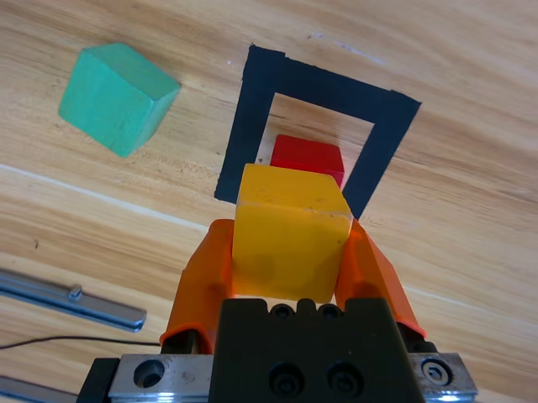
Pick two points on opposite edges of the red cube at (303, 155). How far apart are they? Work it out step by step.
Actual size ~ 4.0 cm
Endpoints: (274, 146), (343, 167)
Size in the image = sqrt((343 - 274)**2 + (167 - 146)**2) = 72 px
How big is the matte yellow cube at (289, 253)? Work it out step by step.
Actual size ~ 5.4 cm
Endpoints: (285, 298), (298, 171)
Size in the image = sqrt((298 - 285)**2 + (298 - 171)**2) = 128 px
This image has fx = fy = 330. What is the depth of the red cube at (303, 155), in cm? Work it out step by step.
Depth = focal length * actual size / size in the image = 330 * 4.0 / 72 = 18.3 cm
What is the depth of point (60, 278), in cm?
29.5
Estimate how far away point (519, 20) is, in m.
0.163
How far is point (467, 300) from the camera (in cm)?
25.9
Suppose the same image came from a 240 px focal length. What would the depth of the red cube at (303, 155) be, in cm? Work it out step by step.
Depth = focal length * actual size / size in the image = 240 * 4.0 / 72 = 13.3 cm
